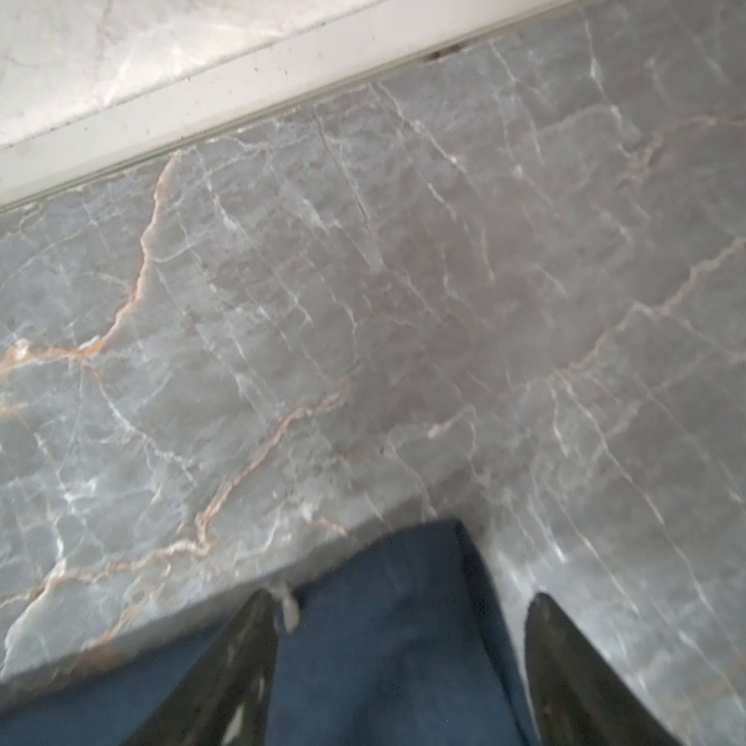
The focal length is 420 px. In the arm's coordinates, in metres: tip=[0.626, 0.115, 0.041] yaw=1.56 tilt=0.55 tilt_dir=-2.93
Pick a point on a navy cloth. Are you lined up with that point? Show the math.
Navy cloth: pixel (396, 658)
Where the gripper would land: (411, 575)
Offset right in the image ≈ -0.004 m
Offset up in the image ≈ -0.021 m
Image right, in the arm's axes = (cos(yaw), sin(yaw)) = (cos(1.56), sin(1.56)) = (0.011, 1.000)
Image up, in the arm's axes = (-sin(yaw), cos(yaw)) = (-1.000, 0.011)
Move = offset right · image right + offset up · image up = -0.004 · (0.011, 1.000) + (-0.021) · (-1.000, 0.011) = (0.021, -0.004) m
Target = tip + move = (0.626, 0.115) + (0.021, -0.004) = (0.647, 0.111) m
Distance to move = √(0.021² + (-0.004)²) = 0.021 m
Lined up (within 0.02 m)? 0.021 ≥ 0.02, so no
